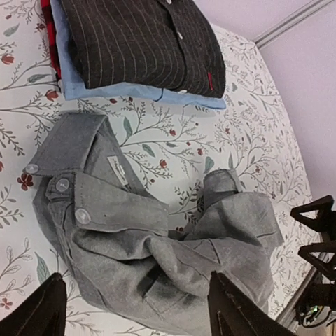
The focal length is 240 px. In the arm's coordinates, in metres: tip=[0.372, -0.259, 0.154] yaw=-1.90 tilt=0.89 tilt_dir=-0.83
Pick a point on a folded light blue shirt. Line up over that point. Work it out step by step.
Folded light blue shirt: at (126, 91)
Where the gripper would land: (82, 266)
Gap right in the image ≈ 0.051 m
Gap up in the image ≈ 0.180 m
Image right, in the arm's axes = (cos(yaw), sin(yaw)) = (cos(-1.90), sin(-1.90)) = (-0.323, -0.946)
Image up, in the arm's axes = (-sin(yaw), cos(yaw)) = (0.946, -0.323)
Move = gap right × image right + gap up × image up = 0.051 × (-0.323, -0.946) + 0.180 × (0.946, -0.323) = (0.154, -0.106) m
Target = tip + move = (0.372, -0.259) + (0.154, -0.106) = (0.526, -0.365) m
Distance to move = √(0.154² + (-0.106)²) = 0.187 m
Lined up already (within 0.02 m)? 0.187 ≥ 0.02, so no
